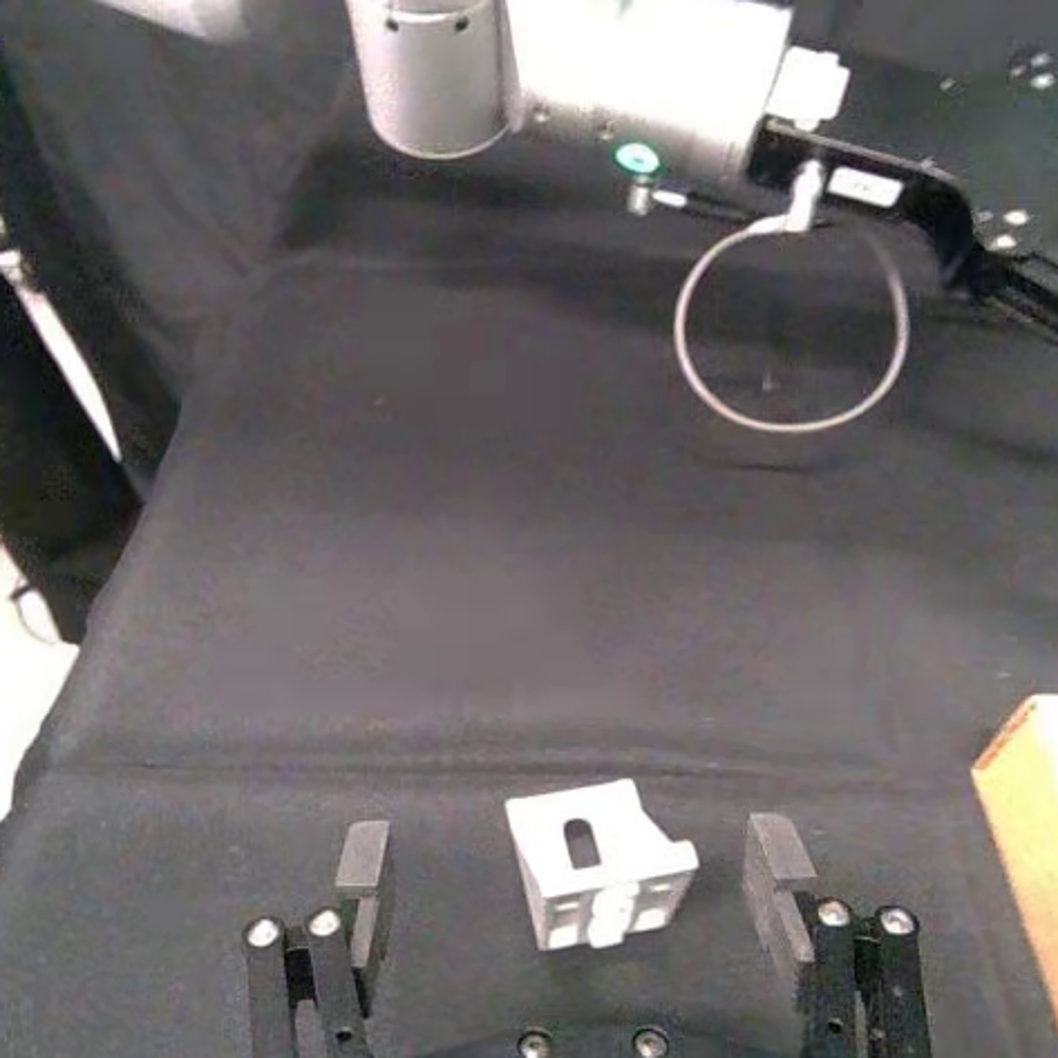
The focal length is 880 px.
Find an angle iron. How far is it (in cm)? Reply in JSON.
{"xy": [600, 864], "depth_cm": 19.7}
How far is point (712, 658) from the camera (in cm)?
28.2
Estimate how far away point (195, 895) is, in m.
0.226
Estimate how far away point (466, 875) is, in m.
0.232
